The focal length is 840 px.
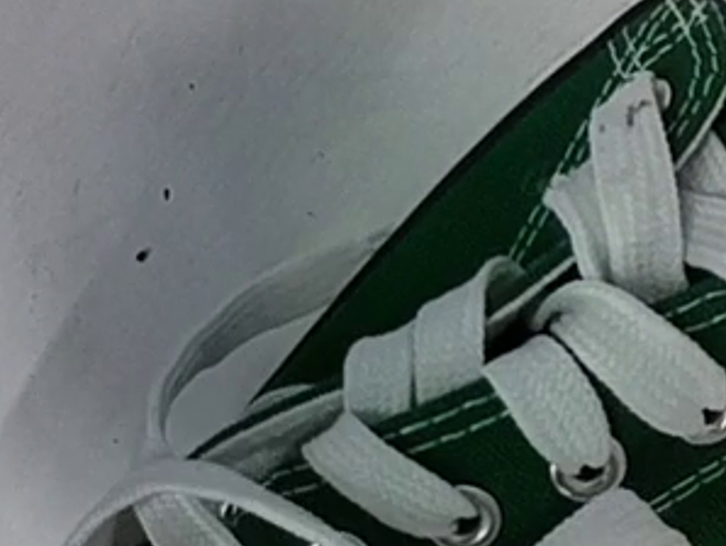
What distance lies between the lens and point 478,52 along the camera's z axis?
0.580ft

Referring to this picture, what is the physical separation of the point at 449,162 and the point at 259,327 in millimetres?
53

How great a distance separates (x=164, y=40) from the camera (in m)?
0.23

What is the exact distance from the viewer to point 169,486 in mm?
107

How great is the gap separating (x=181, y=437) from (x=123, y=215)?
63 mm

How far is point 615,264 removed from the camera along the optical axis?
10.3 centimetres

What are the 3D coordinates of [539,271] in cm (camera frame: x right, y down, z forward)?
(2.3, 0.0, 10.7)

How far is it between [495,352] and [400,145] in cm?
8.6

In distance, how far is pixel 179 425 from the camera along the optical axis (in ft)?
0.66

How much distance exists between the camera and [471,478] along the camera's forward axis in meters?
0.10

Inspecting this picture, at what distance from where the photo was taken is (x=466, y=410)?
102 mm

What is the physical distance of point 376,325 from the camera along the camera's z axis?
0.14m

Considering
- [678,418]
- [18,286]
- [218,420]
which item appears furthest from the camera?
[18,286]

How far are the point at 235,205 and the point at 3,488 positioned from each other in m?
0.12

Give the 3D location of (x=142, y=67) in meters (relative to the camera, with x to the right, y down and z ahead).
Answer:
(-0.062, -0.058, 0.227)

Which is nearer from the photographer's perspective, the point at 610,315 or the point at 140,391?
the point at 610,315

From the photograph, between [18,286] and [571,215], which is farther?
[18,286]

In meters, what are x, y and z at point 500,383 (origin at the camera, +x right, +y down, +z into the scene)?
(0.017, 0.013, 0.100)

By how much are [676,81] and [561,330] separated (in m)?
0.04

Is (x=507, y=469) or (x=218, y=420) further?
(x=218, y=420)

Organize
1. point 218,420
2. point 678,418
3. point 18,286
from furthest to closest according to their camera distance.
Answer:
point 18,286 → point 218,420 → point 678,418

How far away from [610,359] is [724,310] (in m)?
0.02

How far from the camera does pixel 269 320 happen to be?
0.575 ft
